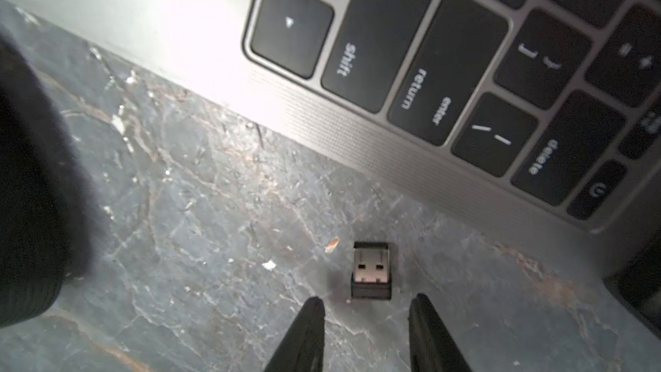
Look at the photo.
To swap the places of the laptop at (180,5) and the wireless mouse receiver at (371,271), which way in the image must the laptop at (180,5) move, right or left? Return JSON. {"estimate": "right"}
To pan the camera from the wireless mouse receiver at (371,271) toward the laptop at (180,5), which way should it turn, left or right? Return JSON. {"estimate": "left"}
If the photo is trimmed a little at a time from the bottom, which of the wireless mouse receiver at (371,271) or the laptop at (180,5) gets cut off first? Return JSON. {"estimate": "the wireless mouse receiver"}
